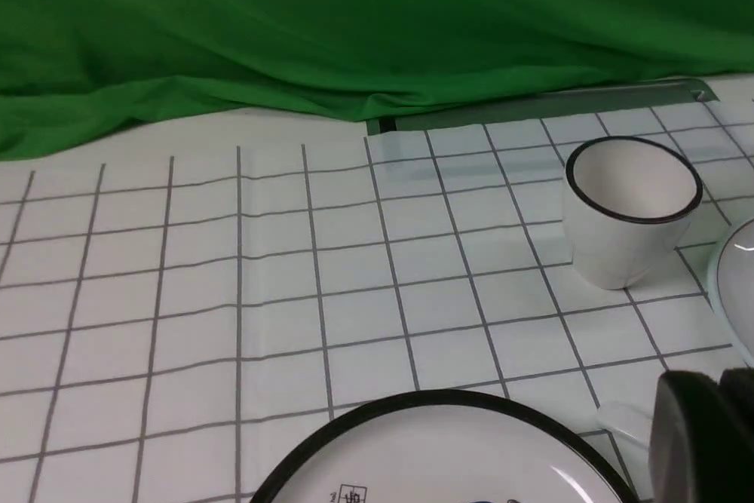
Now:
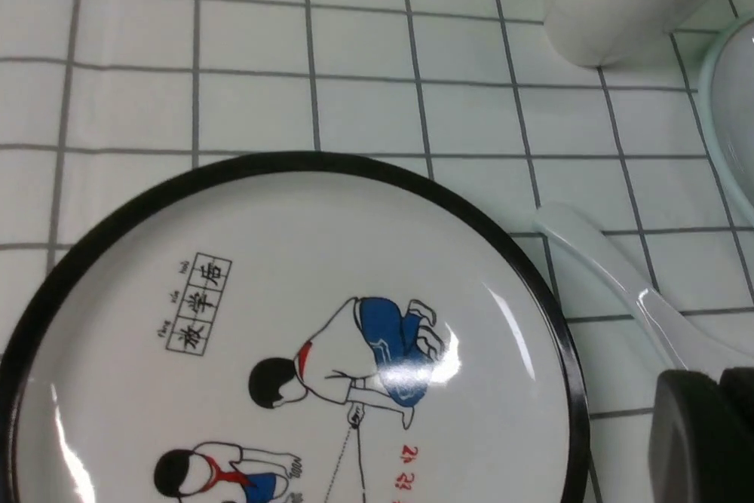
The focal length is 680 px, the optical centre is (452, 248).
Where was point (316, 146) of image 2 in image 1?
[416, 387]
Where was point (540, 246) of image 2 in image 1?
[608, 442]
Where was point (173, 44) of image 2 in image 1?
[306, 332]
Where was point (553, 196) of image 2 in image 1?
[609, 397]
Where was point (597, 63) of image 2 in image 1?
[622, 285]
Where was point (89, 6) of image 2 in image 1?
[247, 316]
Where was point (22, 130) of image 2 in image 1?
[211, 413]
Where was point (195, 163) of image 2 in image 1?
[332, 416]
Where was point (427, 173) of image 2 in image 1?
[504, 394]
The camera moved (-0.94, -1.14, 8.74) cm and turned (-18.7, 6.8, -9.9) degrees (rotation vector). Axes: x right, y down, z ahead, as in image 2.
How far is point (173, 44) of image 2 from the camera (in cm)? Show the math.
In image 1: (306, 332)
Lens distortion: small
Corrected for the turn = (306, 332) rotated by (18.7, -6.8, 9.9) degrees = (222, 72)
Disparity in x = 222 - 173 = 49 px
Pixels from centre = 222 - 452 = -230 px
Depth = (focal length · move right - pixels from centre · move ahead) / disparity = (680 · (-0.94) - (-230) · 8.74) / 49 = (-639.2 - (-2010.2)) / 49 = 1371 / 49 = 28.0 cm
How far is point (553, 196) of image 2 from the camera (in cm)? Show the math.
In image 1: (609, 397)
Lens distortion: small
Corrected for the turn = (609, 397) rotated by (18.7, -6.8, 9.9) degrees = (515, 190)
Disparity in x = 515 - 553 = -38 px
Pixels from centre = 515 - 452 = 63 px
Depth = (focal length · move right - pixels from centre · move ahead) / disparity = (680 · (-0.94) - 63 · 8.74) / (-38) = (-639.2 - 550.62) / (-38) = -1189.82 / (-38) = 31.3 cm
